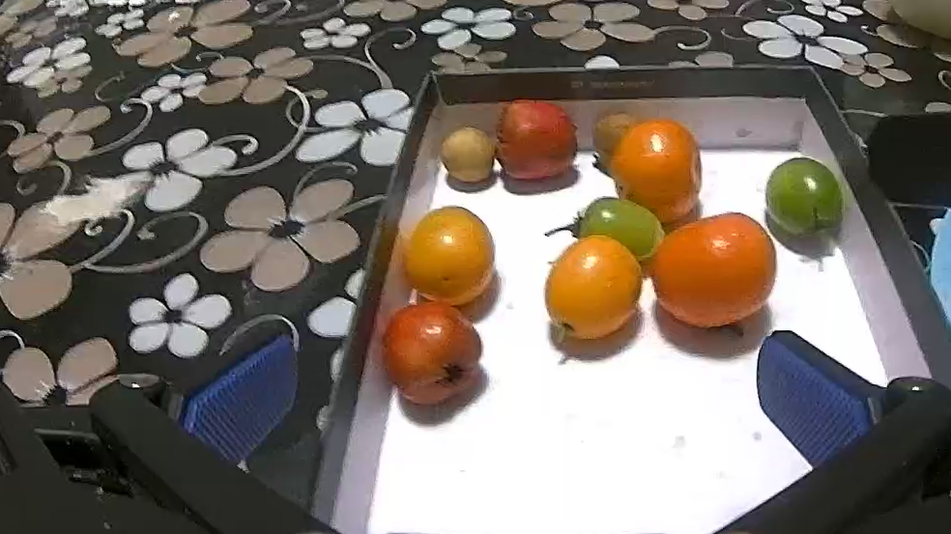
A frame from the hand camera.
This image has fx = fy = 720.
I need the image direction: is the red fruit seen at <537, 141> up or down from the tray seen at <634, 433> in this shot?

Up.

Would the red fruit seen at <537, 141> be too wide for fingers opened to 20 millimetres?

Yes.

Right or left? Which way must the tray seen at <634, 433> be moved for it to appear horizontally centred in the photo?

Left.

